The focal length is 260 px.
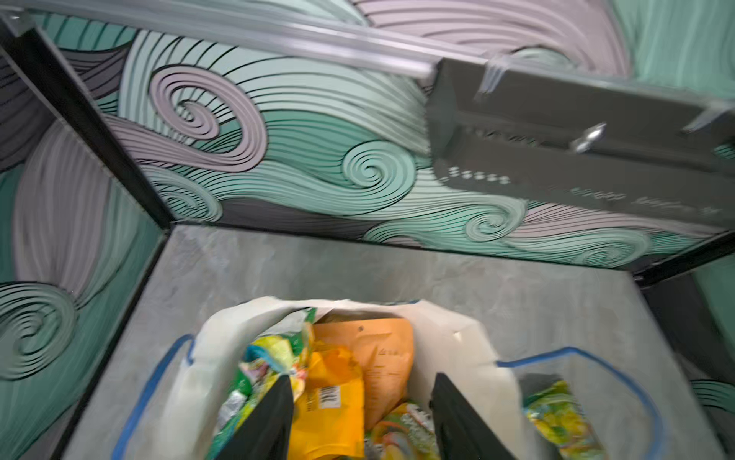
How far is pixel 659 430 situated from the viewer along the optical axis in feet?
1.59

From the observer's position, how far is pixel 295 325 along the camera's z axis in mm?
290

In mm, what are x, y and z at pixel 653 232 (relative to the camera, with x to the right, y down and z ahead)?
(645, -8, 569)

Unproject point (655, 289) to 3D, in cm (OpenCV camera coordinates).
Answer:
(76.3, 12.9, 66.8)

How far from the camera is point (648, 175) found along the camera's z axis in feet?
0.77

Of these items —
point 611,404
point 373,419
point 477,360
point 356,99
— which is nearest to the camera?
point 477,360

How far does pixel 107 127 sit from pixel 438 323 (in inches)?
22.79

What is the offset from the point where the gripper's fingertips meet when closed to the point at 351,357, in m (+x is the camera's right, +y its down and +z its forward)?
(-0.014, 0.104, 0.262)

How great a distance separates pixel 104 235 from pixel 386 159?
0.51 metres

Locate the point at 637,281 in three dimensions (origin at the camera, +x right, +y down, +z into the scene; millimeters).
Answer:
(738, 112, 688)

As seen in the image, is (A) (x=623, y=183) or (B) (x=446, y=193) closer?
(A) (x=623, y=183)

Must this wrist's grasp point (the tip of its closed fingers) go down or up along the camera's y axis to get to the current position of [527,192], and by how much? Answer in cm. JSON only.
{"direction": "up", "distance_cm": 9.3}

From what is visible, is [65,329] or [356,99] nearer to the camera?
[356,99]

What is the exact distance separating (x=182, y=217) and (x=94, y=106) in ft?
0.84

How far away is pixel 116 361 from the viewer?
0.43 meters

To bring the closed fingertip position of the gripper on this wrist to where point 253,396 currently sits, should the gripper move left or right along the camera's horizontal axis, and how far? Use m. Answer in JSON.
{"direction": "left", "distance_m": 0.105}

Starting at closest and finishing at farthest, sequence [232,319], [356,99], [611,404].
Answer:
[232,319], [356,99], [611,404]

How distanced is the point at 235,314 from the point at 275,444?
190 mm

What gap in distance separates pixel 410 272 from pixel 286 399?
0.52m

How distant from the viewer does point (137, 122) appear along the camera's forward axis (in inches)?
16.14

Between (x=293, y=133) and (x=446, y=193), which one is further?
(x=446, y=193)

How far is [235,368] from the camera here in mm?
264

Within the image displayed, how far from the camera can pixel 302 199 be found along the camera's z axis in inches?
21.31

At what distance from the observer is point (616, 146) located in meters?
0.35

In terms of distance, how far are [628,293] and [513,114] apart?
62.8 cm

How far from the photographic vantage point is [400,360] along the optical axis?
377mm

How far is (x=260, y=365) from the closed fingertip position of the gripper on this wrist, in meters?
0.21
